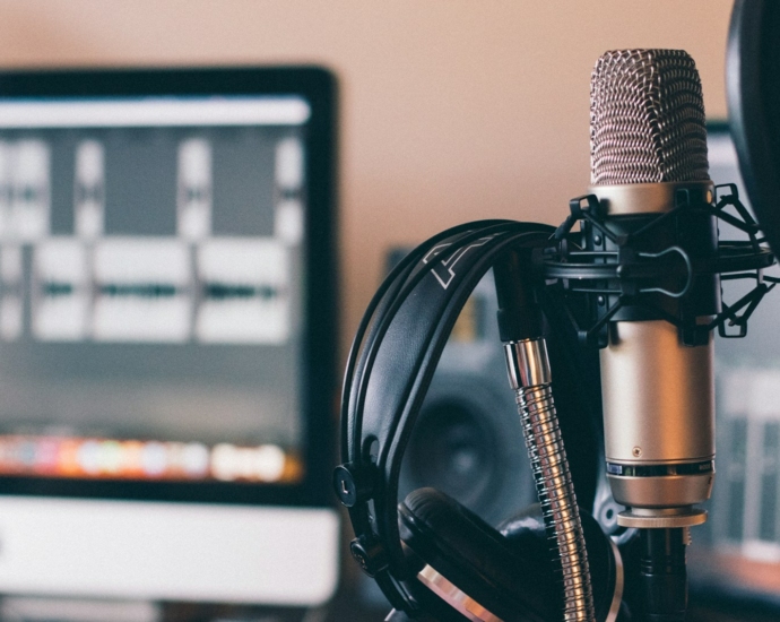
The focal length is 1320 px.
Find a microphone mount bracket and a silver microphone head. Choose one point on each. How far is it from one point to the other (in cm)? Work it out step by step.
Microphone mount bracket: pixel (657, 267), depth ~ 55.6 cm
Silver microphone head: pixel (647, 119), depth ~ 58.6 cm
Offset across the image ~ 6.7 cm
Depth offset = 58.6 - 55.6 = 3.0 cm
Distance = sqrt(offset across the image**2 + depth offset**2) = sqrt(6.7**2 + 3.0**2) = 7.3 cm
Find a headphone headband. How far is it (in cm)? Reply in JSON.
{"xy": [407, 377], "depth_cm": 57.2}
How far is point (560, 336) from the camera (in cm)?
65.1
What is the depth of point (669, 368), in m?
0.570
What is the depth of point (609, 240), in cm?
56.7
